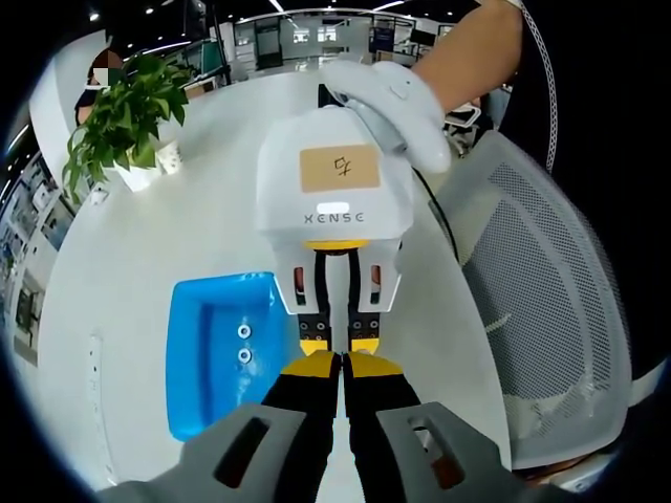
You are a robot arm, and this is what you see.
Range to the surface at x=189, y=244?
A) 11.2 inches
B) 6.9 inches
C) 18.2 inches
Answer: A
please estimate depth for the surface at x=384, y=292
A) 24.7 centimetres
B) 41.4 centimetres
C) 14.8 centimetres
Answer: C
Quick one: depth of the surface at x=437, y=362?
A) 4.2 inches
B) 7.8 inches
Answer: B
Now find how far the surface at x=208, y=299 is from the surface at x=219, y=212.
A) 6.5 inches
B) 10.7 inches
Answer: A
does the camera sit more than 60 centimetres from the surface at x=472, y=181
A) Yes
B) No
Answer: B
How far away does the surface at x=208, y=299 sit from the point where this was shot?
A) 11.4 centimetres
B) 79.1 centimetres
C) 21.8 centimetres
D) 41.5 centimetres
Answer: C
